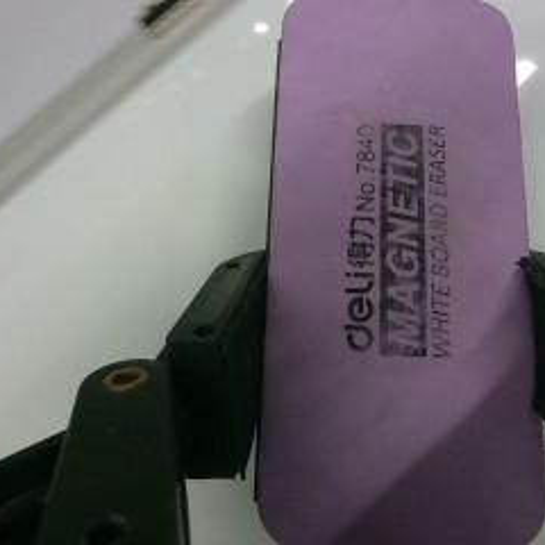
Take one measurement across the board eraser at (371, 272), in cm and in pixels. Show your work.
True size ≈ 4.2 cm
Edges: (269, 272), (518, 272)
Size in pixels = 518 − 269 = 249 px
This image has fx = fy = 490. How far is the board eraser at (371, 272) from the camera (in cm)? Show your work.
Distance from the camera = focal length × true size ÷ size in pixels = 490 × 4.2 ÷ 249 = 8.3 cm
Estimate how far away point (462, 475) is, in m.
0.076
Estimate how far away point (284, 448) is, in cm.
7.5
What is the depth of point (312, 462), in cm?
7.5
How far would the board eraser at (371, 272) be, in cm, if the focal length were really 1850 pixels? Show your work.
Distance from the camera = focal length × true size ÷ size in pixels = 1850 × 4.2 ÷ 249 = 31.2 cm
